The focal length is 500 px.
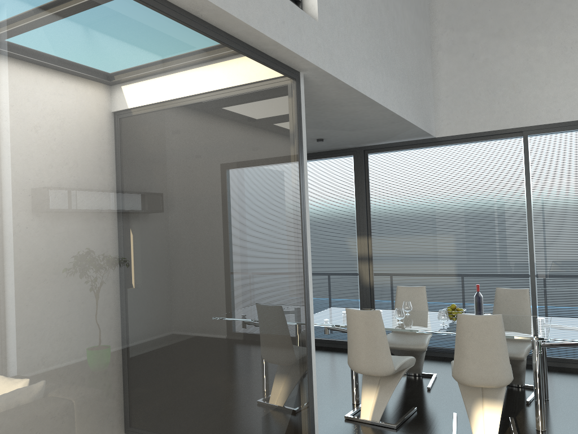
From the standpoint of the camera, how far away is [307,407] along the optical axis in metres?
3.24

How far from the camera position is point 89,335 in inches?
71.0

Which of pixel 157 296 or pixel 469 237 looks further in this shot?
pixel 469 237

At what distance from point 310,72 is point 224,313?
175 centimetres

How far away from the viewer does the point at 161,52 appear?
2.20 m

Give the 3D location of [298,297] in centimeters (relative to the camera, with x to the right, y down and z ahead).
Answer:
(6, 51, 320)

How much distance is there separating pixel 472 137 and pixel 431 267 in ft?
5.41

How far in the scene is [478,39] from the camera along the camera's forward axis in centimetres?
595

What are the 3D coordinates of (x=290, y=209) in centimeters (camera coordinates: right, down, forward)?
(1, -4, 317)

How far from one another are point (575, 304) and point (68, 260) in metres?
5.45

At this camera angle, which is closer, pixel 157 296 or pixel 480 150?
pixel 157 296

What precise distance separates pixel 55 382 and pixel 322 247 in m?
5.43

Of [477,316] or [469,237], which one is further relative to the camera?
[469,237]

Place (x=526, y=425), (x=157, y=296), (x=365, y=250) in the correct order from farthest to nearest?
(x=365, y=250) → (x=526, y=425) → (x=157, y=296)

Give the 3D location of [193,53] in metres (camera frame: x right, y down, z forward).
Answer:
(-0.46, -0.78, 2.40)

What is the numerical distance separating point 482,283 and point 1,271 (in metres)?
5.46

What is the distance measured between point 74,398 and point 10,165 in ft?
2.69

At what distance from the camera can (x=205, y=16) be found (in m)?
2.43

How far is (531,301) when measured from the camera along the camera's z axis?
18.6ft

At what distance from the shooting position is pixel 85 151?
5.99 feet

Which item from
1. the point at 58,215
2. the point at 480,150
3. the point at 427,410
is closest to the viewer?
the point at 58,215

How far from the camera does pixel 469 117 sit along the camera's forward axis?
6.00 m

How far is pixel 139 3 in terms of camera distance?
6.89 feet
